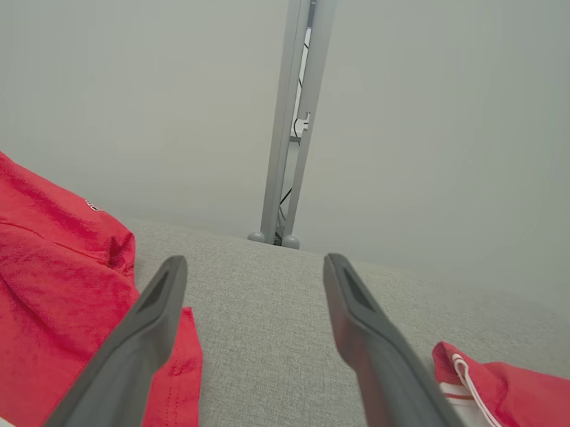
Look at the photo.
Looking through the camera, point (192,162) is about 27.2 in away.
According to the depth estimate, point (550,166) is 25.4 in from the camera.
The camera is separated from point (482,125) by 24.8 in.
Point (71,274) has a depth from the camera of 9.2 in.
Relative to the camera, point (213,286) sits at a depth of 12.7 in.
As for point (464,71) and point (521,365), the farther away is point (464,71).
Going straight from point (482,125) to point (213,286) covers 22.1 in.
